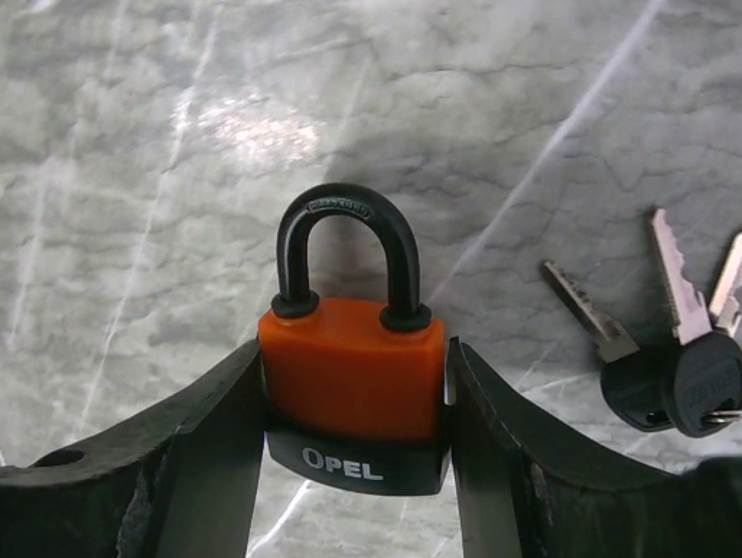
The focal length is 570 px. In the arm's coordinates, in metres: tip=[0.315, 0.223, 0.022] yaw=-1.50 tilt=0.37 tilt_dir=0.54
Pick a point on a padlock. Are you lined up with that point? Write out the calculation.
Padlock: pixel (354, 369)
Where the gripper would land: (358, 350)
Gap right in the image ≈ 0.005 m
Gap up in the image ≈ 0.015 m (measured in the arm's xy plane; from this camera angle, the point appears below the landing spot)
Image right, in the arm's axes = (cos(yaw), sin(yaw)) = (cos(-1.50), sin(-1.50)) = (0.071, -0.997)
Image up, in the arm's axes = (-sin(yaw), cos(yaw)) = (0.997, 0.071)
Move = gap right · image right + gap up · image up = 0.005 · (0.071, -0.997) + 0.015 · (0.997, 0.071) = (0.015, -0.004) m
New position = tip + move = (0.315, 0.223) + (0.015, -0.004) = (0.330, 0.219) m
Distance to move = √(0.015² + (-0.004)²) = 0.016 m
Lined up (within 0.02 m)? 0.016 < 0.02, so yes
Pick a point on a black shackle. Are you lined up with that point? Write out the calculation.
Black shackle: pixel (357, 203)
Where the gripper would land: (358, 350)
Gap right in the image ≈ 0.004 m
Gap up in the image ≈ 0.048 m
Image right, in the arm's axes = (cos(yaw), sin(yaw)) = (cos(-1.50), sin(-1.50)) = (0.071, -0.997)
Image up, in the arm's axes = (-sin(yaw), cos(yaw)) = (0.997, 0.071)
Move = gap right · image right + gap up · image up = 0.004 · (0.071, -0.997) + 0.048 · (0.997, 0.071) = (0.048, -0.001) m
New position = tip + move = (0.315, 0.223) + (0.048, -0.001) = (0.363, 0.222) m
Distance to move = √(0.048² + (-0.001)²) = 0.048 m
Lined up (within 0.02 m)? 0.048 ≥ 0.02, so no
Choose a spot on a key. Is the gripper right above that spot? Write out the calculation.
Key: pixel (735, 275)
Where the gripper would land: (358, 350)
Gap right in the image ≈ 0.088 m
Gap up in the image ≈ 0.027 m
Image right, in the arm's axes = (cos(yaw), sin(yaw)) = (cos(-1.50), sin(-1.50)) = (0.071, -0.997)
Image up, in the arm's axes = (-sin(yaw), cos(yaw)) = (0.997, 0.071)
Move = gap right · image right + gap up · image up = 0.088 · (0.071, -0.997) + 0.027 · (0.997, 0.071) = (0.033, -0.086) m
New position = tip + move = (0.315, 0.223) + (0.033, -0.086) = (0.348, 0.137) m
Distance to move = √(0.033² + (-0.086)²) = 0.092 m
Lined up (within 0.02 m)? 0.092 ≥ 0.02, so no
